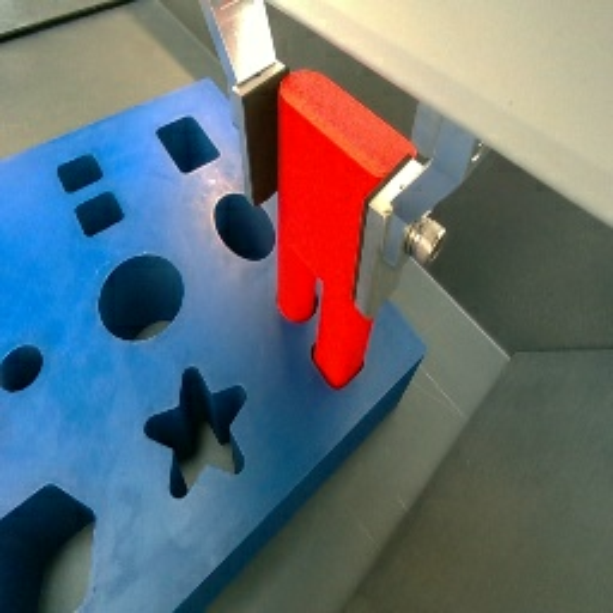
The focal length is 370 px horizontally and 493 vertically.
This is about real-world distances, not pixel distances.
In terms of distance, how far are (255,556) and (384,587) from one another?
0.064 metres

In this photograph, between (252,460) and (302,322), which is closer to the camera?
(252,460)

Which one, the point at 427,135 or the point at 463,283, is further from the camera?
the point at 463,283

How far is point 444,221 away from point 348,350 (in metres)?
0.149

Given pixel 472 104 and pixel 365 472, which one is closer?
pixel 472 104

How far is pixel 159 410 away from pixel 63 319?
2.54 inches

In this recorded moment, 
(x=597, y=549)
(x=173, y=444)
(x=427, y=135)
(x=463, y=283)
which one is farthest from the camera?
(x=463, y=283)

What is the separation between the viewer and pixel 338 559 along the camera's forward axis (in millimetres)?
195

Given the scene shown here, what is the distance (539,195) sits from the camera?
0.737 ft

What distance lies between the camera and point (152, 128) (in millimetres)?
259

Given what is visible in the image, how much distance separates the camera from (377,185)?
0.360 ft

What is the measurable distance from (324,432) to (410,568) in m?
0.065

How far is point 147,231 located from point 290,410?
0.380 ft

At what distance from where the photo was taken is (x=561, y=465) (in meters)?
0.176

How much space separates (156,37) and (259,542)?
1.334 ft

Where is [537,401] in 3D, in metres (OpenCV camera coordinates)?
(0.137, 0.041, 0.213)

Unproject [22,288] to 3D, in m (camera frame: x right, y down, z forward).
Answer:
(-0.144, -0.007, 0.192)

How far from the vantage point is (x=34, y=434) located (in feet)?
0.520

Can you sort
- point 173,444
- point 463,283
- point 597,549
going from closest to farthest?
point 597,549 → point 173,444 → point 463,283

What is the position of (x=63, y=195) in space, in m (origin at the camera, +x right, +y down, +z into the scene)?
(-0.142, -0.050, 0.222)

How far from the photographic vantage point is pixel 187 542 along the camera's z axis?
0.146 meters

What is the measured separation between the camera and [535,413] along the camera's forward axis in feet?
0.680

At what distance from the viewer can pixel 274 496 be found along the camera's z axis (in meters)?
0.158
